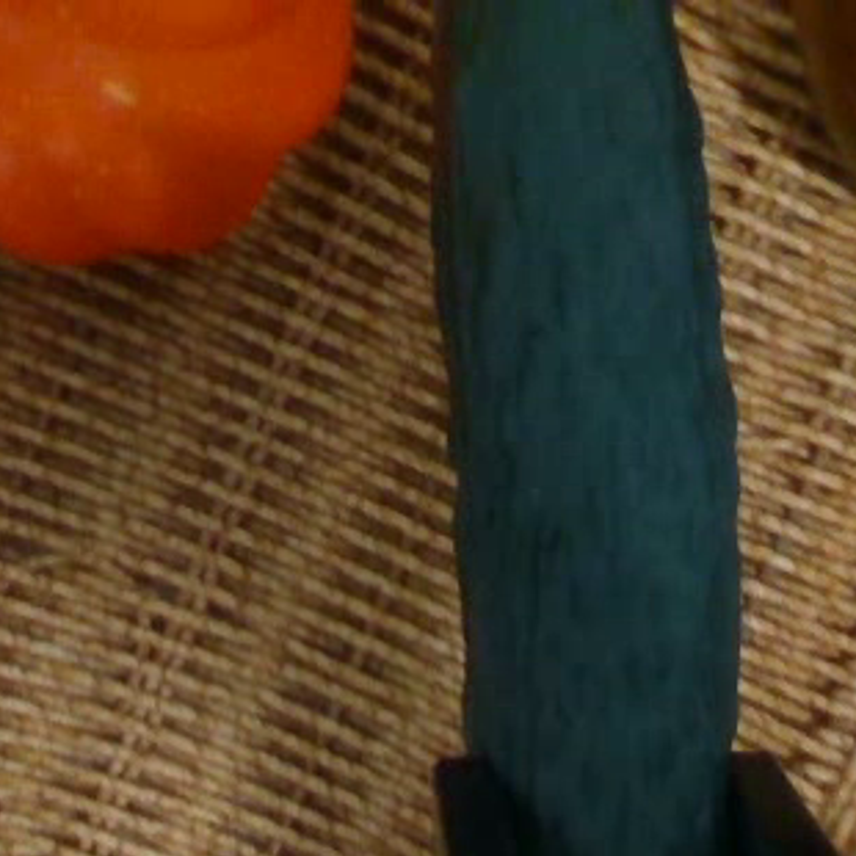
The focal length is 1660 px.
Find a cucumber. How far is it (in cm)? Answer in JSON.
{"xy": [595, 421], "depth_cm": 17.7}
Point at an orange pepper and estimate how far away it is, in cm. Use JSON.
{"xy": [92, 131], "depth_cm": 21.8}
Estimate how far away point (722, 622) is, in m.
0.18
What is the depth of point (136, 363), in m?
0.28
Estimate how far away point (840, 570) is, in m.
0.28
